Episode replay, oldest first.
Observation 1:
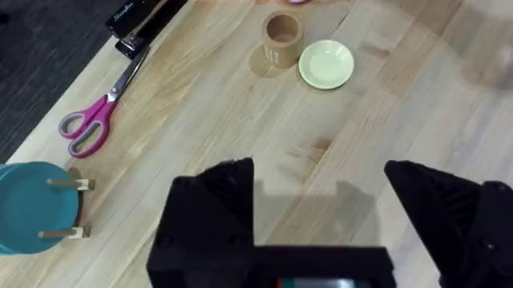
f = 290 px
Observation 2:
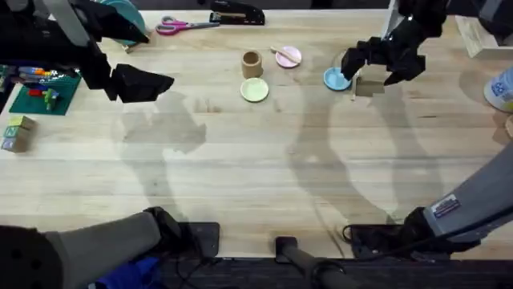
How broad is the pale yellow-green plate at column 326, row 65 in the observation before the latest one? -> I'd say 0.078 m.
